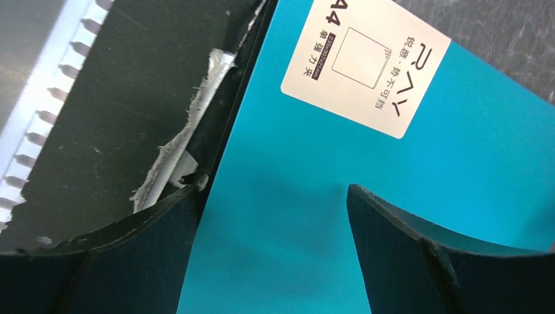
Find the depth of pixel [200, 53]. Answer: ~13.2 centimetres.
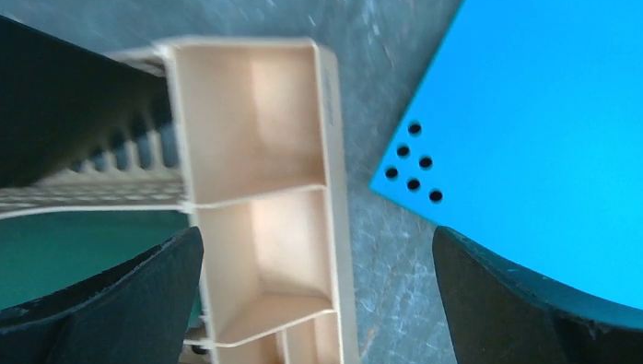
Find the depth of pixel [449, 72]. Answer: ~23.1 centimetres.
